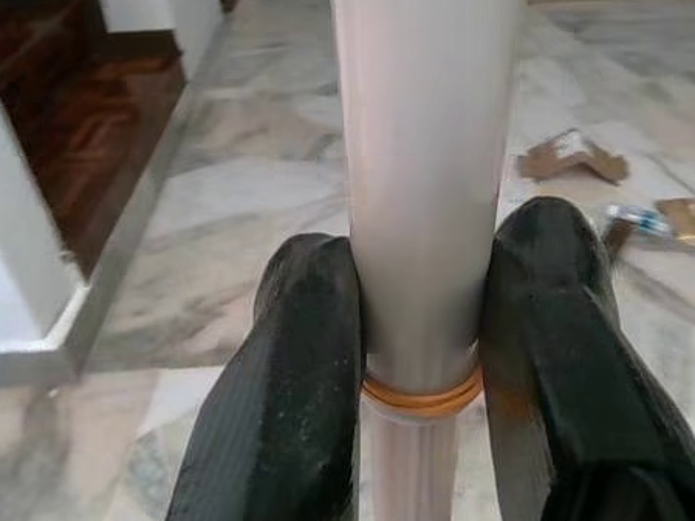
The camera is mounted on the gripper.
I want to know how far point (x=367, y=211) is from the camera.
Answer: 82 millimeters
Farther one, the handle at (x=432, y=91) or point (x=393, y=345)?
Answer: point (x=393, y=345)
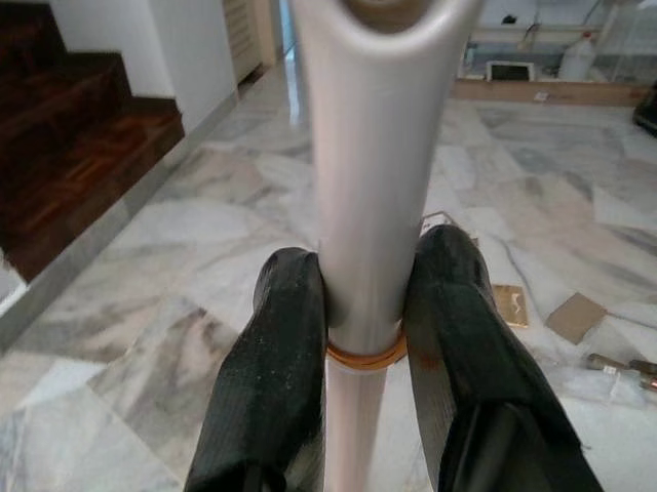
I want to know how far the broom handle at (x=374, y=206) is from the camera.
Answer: 71 millimeters
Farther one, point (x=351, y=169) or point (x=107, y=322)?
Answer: point (x=107, y=322)
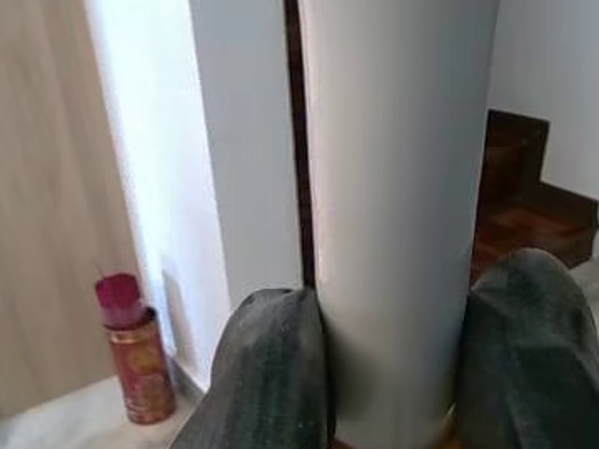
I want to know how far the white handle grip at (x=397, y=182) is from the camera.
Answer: 73 millimeters
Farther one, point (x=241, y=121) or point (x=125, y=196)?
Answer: point (x=125, y=196)
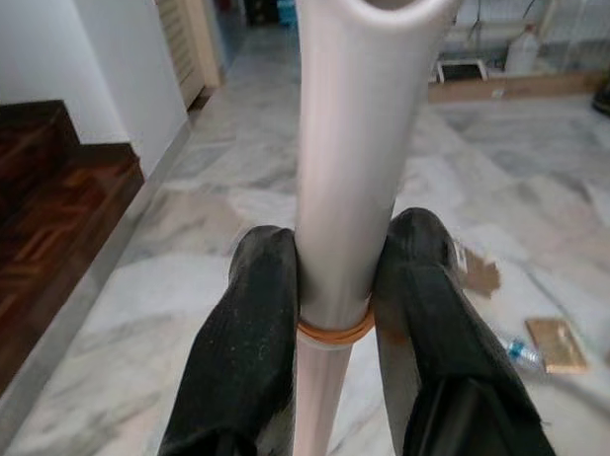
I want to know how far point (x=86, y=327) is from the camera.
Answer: 1072 millimeters
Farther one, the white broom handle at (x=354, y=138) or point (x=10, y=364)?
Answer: point (x=10, y=364)
